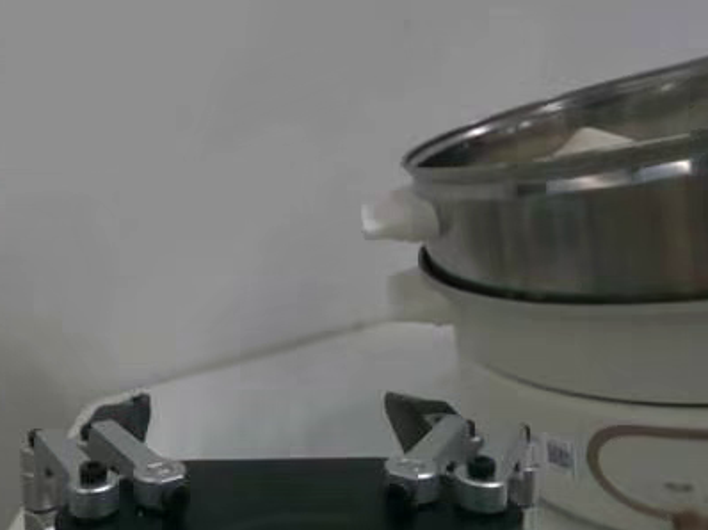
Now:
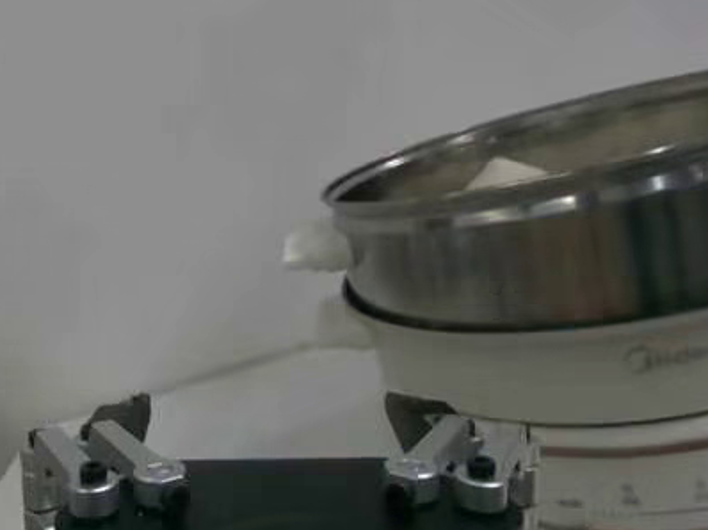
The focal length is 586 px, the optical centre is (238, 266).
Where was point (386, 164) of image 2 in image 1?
[468, 133]
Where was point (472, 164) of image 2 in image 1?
[556, 135]
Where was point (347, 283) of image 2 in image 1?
[426, 255]
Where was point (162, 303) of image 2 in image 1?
[218, 278]
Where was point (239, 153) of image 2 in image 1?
[299, 126]
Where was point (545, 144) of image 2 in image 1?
[638, 114]
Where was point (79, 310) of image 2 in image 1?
[134, 284]
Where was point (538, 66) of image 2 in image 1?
[619, 34]
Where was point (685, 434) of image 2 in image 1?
out of view
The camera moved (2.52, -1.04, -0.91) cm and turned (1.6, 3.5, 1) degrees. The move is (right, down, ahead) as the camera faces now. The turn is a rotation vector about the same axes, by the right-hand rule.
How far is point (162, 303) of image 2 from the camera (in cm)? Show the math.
Match in image 1: (218, 278)
Lens distortion: small
Corrected for the turn = (218, 278) rotated by (-1.6, -3.5, -1) degrees = (182, 295)
Parallax in x = 182 − 162 = 20 px
Pixels from centre = 182 − 238 = -56 px
Depth = (focal length × move right − pixels from centre × move ahead) ÷ parallax = (586 × 2.52 − (-56) × (-0.91)) ÷ 20 = (1476.72 − 50.96) ÷ 20 = 1425.76 ÷ 20 = 71.3 cm
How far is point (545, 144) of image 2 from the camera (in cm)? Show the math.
Match in image 1: (638, 114)
Lens distortion: small
Corrected for the turn = (638, 114) rotated by (-1.6, -3.5, -1) degrees = (583, 130)
Parallax in x = 583 − 545 = 38 px
Pixels from centre = 583 − 238 = 345 px
Depth = (focal length × move right − pixels from centre × move ahead) ÷ parallax = (586 × 2.52 − 345 × (-0.91)) ÷ 38 = (1476.72 − (-313.95)) ÷ 38 = 1790.67 ÷ 38 = 47.1 cm
